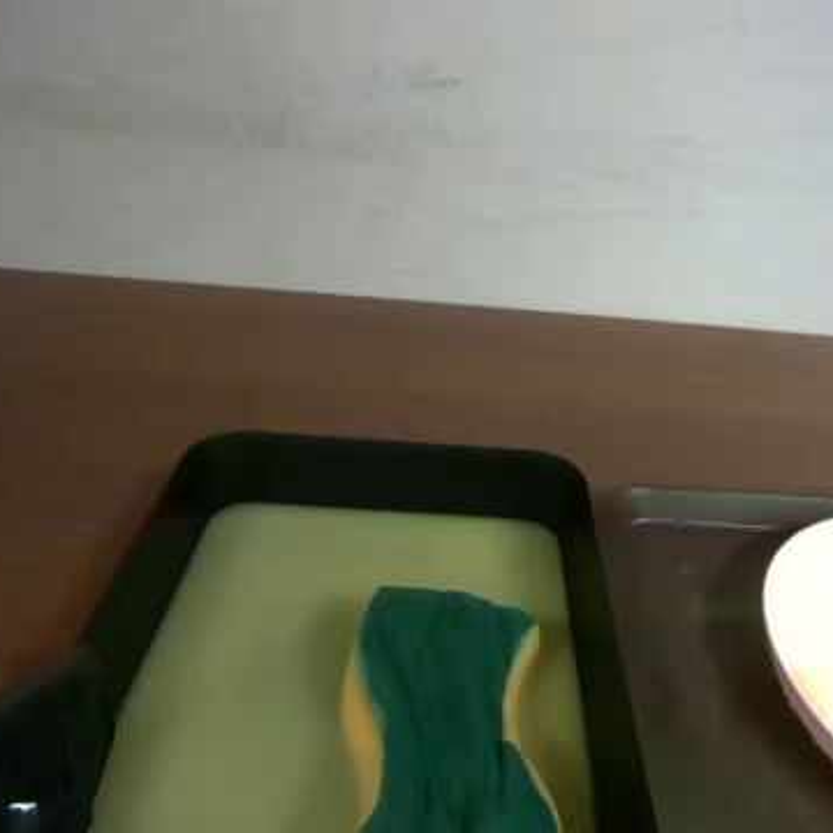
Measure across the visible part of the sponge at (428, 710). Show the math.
True size ≈ 6.0 cm
Edge pixels: (343, 710), (517, 710)
Size in pixels = 517 - 343 = 174 px
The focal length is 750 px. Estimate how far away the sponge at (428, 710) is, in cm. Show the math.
Distance = focal length * true size / size in pixels = 750 * 6.0 / 174 = 25.9 cm
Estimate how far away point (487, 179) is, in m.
0.572
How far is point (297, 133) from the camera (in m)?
0.555
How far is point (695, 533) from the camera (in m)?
0.392
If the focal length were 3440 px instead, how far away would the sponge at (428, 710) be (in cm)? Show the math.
Distance = focal length * true size / size in pixels = 3440 * 6.0 / 174 = 118.6 cm
